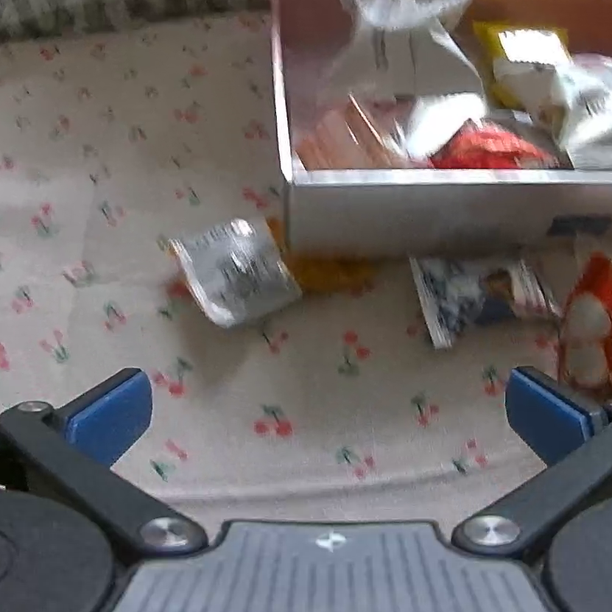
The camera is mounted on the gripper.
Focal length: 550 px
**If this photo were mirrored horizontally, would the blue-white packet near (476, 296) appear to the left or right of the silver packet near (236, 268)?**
left

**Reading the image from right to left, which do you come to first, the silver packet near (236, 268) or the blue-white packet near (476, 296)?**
the blue-white packet

